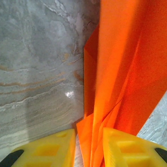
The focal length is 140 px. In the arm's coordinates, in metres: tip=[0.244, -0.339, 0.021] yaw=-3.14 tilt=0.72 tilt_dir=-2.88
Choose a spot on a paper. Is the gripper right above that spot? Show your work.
Paper: at (136, 52)
Spot straight below the gripper: (83, 131)
Error right in the picture ≈ 0.050 m
Error up in the picture ≈ 0.053 m
Picture right, in the arm's axes = (cos(yaw), sin(yaw)) = (cos(-3.14), sin(-3.14)) = (-1.000, -0.002)
Picture up, in the arm's axes = (-sin(yaw), cos(yaw)) = (0.002, -1.000)
Move = error right × picture right + error up × picture up = 0.050 × (-1.000, -0.002) + 0.053 × (0.002, -1.000) = (-0.050, -0.053) m
New position = tip + move = (0.244, -0.339) + (-0.050, -0.053) = (0.194, -0.392) m
Length of the move = √((-0.050)² + (-0.053)²) = 0.073 m
Lined up (within 0.02 m)? 0.073 ≥ 0.02, so no
